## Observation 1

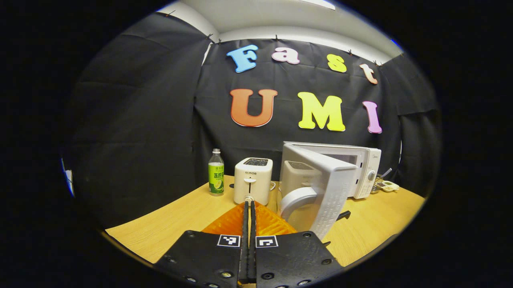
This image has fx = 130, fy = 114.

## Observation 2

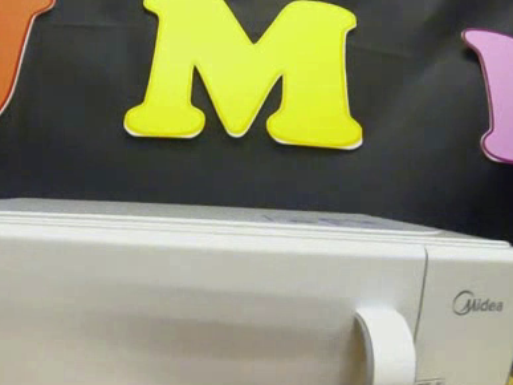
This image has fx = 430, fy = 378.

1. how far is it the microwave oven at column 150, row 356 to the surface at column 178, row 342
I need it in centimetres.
Around 1.4 cm.
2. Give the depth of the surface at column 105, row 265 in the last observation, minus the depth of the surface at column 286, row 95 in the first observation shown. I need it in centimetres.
-61.2 cm.
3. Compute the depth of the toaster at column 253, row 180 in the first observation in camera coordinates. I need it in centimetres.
Around 36.1 cm.
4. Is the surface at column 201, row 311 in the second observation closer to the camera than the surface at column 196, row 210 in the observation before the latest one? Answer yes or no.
Yes.
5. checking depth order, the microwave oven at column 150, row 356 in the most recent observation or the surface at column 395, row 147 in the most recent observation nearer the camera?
The microwave oven at column 150, row 356 in the most recent observation.
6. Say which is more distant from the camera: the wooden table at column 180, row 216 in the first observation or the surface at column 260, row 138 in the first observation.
The surface at column 260, row 138 in the first observation.
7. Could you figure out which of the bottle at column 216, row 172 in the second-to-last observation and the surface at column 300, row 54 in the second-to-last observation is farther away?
The surface at column 300, row 54 in the second-to-last observation.
